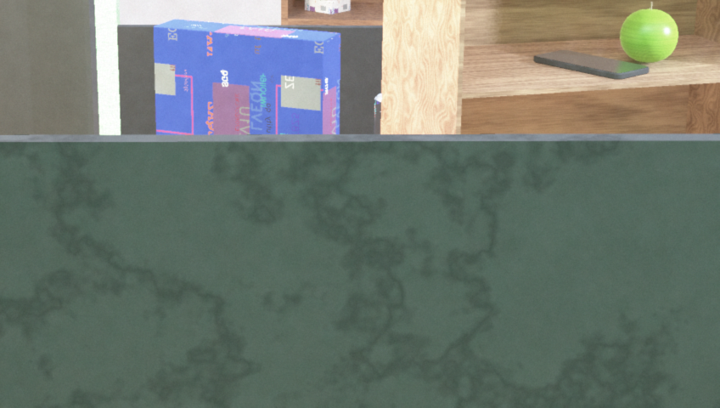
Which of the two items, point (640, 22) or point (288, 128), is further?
point (640, 22)

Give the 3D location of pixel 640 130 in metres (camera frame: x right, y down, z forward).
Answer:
(0.404, -0.106, 2.070)

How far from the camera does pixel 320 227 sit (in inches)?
41.92

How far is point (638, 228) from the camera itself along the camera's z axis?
42.64 inches

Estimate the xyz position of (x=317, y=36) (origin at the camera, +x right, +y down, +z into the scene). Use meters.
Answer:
(-0.047, -0.189, 1.621)

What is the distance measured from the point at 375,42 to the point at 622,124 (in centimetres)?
56.6

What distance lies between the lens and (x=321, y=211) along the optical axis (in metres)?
1.061

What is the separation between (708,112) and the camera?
203.2 centimetres

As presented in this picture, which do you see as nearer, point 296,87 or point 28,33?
point 296,87

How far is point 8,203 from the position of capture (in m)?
1.042

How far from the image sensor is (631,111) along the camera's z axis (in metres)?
2.056

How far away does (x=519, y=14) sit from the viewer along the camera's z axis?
1.955 metres

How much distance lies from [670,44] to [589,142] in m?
0.817

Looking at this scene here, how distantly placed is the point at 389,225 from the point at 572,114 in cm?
100.8

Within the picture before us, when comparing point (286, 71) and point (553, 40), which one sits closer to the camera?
point (286, 71)

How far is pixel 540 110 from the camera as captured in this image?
2.008 metres

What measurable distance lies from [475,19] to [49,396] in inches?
39.85
